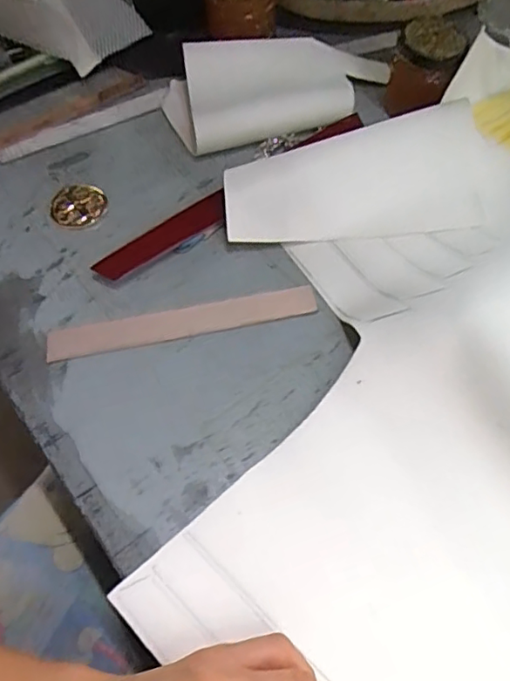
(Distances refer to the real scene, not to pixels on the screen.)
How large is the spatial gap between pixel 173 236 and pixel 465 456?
0.269 meters

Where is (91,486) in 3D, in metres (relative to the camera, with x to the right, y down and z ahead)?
(-0.102, 0.092, 0.354)

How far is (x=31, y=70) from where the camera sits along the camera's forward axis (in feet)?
1.854

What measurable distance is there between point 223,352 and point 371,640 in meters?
0.206

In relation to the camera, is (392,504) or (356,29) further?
(356,29)

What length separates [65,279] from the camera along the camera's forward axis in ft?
1.450

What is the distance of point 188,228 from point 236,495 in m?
0.214

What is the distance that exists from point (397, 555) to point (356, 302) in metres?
0.176

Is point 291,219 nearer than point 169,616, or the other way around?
point 169,616

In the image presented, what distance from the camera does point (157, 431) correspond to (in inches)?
14.55

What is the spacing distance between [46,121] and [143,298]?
0.229 m

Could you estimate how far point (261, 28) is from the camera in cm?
55.0

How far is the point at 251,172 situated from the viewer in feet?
1.476

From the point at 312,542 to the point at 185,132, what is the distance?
0.362 meters

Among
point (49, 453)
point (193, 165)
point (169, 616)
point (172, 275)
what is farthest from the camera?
point (193, 165)

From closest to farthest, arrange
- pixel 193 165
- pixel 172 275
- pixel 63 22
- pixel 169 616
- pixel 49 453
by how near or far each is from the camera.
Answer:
pixel 169 616 → pixel 49 453 → pixel 172 275 → pixel 193 165 → pixel 63 22

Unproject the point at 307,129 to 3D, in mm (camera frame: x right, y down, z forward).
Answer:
(46, -183, 497)

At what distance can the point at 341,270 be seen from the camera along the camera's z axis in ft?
1.397

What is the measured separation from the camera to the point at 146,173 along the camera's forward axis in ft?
1.636

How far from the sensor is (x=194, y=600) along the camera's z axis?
1.038 ft

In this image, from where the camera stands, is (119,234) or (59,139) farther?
(59,139)

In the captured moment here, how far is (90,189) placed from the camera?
0.488m

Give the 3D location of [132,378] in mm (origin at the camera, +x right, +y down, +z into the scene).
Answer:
(-84, 27, 394)
